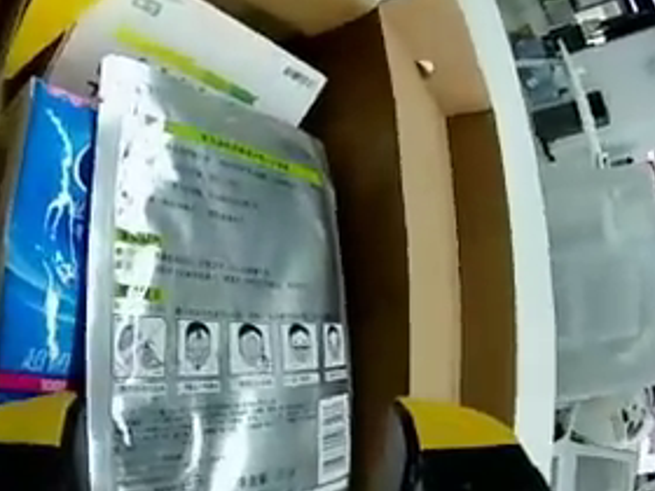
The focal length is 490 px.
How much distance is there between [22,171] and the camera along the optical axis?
0.11 meters

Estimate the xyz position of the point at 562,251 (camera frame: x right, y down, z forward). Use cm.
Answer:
(49.9, 2.6, 96.2)

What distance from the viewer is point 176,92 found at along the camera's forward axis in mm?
163

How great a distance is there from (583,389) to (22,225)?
100.8 centimetres

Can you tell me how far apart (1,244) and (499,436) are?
0.425ft

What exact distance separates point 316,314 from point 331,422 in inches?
1.74

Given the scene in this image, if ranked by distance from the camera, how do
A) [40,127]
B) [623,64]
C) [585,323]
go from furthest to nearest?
[623,64]
[585,323]
[40,127]

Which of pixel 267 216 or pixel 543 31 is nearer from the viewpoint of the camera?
pixel 267 216

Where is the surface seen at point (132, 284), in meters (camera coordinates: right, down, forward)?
(-0.056, 0.012, 0.135)

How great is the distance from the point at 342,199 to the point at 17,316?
149 mm

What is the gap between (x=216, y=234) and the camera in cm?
16.3

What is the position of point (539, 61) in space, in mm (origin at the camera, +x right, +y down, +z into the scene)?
(2007, -1558, 4009)

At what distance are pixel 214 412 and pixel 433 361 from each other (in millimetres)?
126

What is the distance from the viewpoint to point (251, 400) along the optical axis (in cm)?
16.1

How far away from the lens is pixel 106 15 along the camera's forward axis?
0.484 feet

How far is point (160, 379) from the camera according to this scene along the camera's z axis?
136 mm

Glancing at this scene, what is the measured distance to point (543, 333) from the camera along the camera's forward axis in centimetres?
76.9

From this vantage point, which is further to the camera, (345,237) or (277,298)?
(345,237)

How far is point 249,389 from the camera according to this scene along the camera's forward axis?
0.527 feet

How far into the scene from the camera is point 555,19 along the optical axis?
4979 millimetres

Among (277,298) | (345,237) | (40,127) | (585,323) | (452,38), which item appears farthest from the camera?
(585,323)

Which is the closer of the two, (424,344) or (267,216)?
(267,216)

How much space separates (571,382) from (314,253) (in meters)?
0.89
